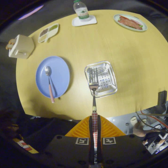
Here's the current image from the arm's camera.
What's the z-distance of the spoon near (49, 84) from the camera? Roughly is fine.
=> In this image, the depth of the spoon near (49, 84) is roughly 34 centimeters.
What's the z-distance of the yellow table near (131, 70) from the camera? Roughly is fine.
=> In this image, the depth of the yellow table near (131, 70) is roughly 26 centimeters.
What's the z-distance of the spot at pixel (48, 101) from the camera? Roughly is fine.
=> In this image, the depth of the spot at pixel (48, 101) is roughly 37 centimeters.
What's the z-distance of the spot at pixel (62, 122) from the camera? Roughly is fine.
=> In this image, the depth of the spot at pixel (62, 122) is roughly 31 centimeters.
